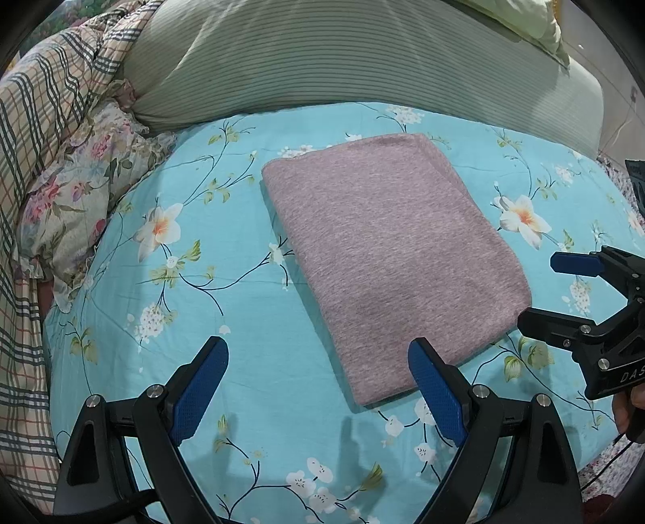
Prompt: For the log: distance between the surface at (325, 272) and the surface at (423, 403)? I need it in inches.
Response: Just about 5.9 in.

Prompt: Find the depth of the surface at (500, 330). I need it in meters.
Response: Its depth is about 0.182 m.

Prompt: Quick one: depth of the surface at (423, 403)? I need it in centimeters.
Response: Close to 18.4 cm.

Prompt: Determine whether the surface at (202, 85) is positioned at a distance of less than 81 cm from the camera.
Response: Yes

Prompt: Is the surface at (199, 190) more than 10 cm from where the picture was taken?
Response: Yes

